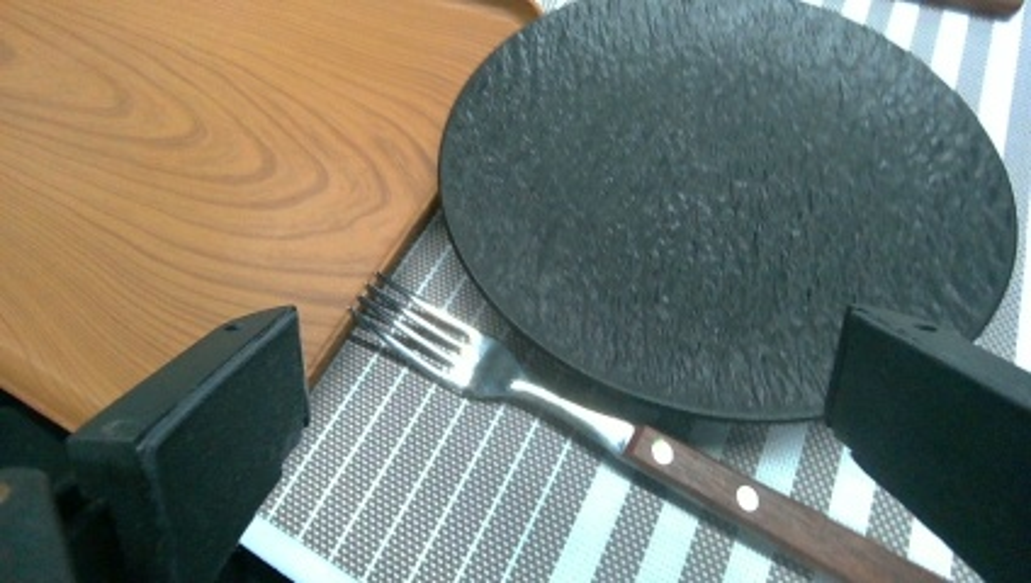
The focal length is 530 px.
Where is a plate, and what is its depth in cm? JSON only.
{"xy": [730, 193], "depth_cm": 21.0}
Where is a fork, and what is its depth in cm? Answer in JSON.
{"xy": [584, 411], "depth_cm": 17.8}
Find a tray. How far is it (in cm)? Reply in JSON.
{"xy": [171, 156], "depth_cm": 24.4}
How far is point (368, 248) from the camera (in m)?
0.215
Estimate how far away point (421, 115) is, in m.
0.248
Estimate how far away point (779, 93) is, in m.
0.229
